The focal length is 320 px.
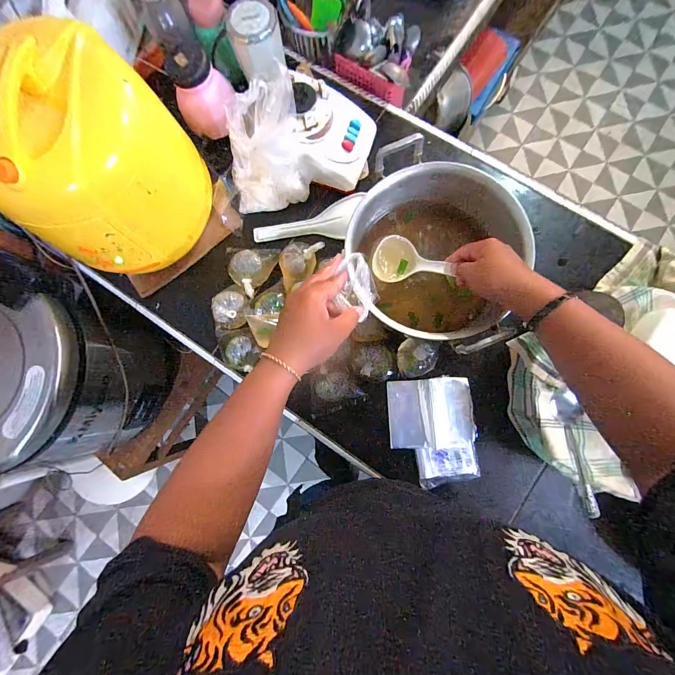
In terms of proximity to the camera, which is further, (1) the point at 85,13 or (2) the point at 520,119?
(2) the point at 520,119

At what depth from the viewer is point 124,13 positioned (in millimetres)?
595

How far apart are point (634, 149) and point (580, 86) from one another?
40.2cm

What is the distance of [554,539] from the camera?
523 mm

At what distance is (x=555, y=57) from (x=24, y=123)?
85.85 inches

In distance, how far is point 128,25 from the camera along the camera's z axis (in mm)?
610

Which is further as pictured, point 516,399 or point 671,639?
point 516,399

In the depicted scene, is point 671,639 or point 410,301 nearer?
point 671,639

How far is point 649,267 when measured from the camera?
0.576m

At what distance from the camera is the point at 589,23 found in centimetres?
155.5

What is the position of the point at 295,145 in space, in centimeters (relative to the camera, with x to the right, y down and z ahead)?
(-7.1, -32.5, 54.7)

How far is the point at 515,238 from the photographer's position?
1.540 feet

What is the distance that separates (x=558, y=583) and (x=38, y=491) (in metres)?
1.875

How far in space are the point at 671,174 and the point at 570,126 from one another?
1.670 ft

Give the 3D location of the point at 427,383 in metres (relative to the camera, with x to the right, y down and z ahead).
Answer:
(0.157, 0.081, 0.565)

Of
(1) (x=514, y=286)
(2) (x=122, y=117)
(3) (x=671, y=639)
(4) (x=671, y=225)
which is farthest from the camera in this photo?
(4) (x=671, y=225)

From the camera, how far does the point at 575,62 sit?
5.206 ft

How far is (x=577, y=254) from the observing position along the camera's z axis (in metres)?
0.602

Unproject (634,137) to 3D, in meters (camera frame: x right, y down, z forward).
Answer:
(1.409, -0.951, 1.539)

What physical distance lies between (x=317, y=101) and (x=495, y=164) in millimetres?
358

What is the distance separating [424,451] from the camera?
0.563 m

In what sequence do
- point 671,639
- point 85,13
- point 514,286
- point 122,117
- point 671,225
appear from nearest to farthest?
point 671,639 → point 514,286 → point 122,117 → point 85,13 → point 671,225

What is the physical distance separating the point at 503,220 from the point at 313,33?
55.8 centimetres
